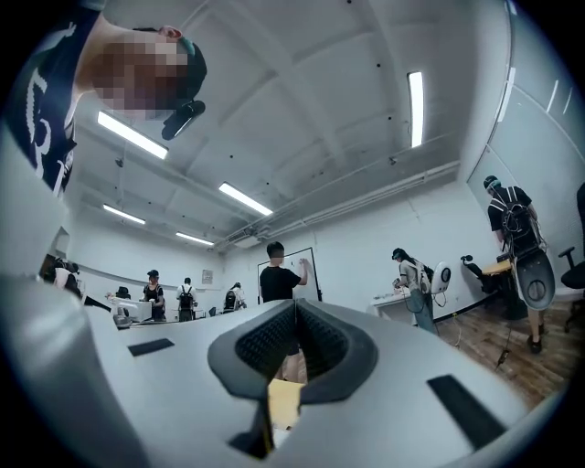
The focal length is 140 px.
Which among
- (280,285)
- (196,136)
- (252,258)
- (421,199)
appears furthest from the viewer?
(252,258)

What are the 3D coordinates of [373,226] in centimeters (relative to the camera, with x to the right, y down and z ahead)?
(187.3, -15.4, 305.2)

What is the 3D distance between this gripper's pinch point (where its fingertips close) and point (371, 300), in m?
3.25

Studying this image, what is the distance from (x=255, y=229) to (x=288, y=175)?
2.02 metres

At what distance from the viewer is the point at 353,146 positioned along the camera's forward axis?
9.059 ft

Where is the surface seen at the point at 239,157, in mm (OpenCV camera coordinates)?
(-1252, -1677, 2747)

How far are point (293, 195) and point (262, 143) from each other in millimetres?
1822

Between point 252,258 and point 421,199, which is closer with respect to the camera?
point 421,199

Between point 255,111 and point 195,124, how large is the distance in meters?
1.19

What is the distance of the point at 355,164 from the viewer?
10.640 feet

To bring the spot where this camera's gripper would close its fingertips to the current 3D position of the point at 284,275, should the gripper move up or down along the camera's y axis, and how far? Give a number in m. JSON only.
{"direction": "down", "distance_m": 0.437}

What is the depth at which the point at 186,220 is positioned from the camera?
162.61 inches

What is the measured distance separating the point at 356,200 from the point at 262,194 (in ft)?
8.36

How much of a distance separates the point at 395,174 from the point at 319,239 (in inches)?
103.48

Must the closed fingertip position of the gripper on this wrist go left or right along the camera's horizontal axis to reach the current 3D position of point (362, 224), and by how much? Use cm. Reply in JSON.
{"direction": "right", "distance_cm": 167.3}

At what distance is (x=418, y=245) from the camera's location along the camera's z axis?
2.34 metres

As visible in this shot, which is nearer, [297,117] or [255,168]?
[297,117]

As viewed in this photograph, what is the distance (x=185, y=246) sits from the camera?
4.73 metres

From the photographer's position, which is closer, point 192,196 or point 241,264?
point 192,196

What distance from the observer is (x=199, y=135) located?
2093 mm

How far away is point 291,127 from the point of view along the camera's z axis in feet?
7.63

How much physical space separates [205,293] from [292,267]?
495.8 centimetres

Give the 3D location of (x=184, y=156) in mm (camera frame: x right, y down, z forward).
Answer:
(-2472, -1695, 2366)

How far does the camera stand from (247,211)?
4.09m

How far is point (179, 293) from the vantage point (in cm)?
298.1

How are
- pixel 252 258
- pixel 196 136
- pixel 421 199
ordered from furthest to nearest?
pixel 252 258 → pixel 421 199 → pixel 196 136

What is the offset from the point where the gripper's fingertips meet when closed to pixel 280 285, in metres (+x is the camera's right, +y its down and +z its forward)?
(-0.161, 0.545, 1.389)
